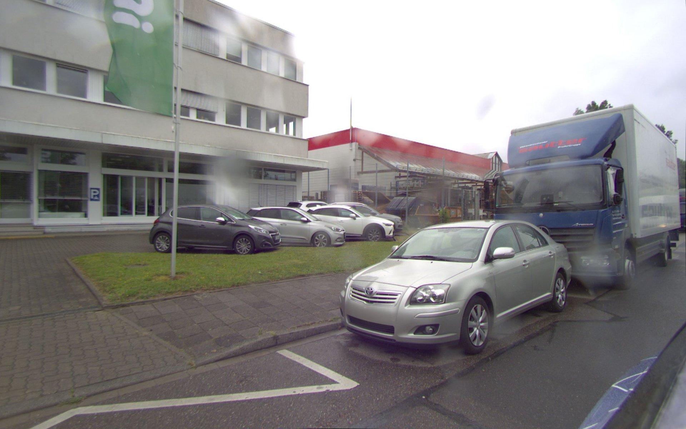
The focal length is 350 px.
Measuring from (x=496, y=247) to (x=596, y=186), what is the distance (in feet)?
16.5

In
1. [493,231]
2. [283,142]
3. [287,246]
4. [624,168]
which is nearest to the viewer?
[493,231]

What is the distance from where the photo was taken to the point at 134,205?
17499 millimetres

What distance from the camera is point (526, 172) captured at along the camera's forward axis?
304 inches

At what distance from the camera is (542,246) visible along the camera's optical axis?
5.45m

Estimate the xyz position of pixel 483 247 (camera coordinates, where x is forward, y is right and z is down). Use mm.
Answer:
(4459, 1826, 447)

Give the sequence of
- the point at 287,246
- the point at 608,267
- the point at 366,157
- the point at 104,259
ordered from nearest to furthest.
the point at 608,267
the point at 104,259
the point at 287,246
the point at 366,157

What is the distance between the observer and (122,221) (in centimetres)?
1719

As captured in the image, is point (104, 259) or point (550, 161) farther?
point (104, 259)

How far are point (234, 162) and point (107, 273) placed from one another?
44.7ft

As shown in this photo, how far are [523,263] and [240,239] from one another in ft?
25.2

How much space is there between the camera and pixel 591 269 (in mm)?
6570

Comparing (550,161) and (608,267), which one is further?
(550,161)

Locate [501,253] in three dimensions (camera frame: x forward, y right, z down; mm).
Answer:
(4368, 2010, 508)

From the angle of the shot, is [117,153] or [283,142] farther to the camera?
[283,142]

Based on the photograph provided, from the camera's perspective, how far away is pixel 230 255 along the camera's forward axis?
381 inches

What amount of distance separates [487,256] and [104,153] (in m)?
18.4

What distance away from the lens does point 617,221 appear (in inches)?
265

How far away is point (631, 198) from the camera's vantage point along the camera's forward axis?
751 centimetres

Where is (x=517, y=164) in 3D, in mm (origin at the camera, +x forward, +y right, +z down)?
(8321, 4195, -1040)

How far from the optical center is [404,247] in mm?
5453

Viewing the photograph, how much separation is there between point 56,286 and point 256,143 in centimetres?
1620

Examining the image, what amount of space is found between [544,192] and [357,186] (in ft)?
67.8
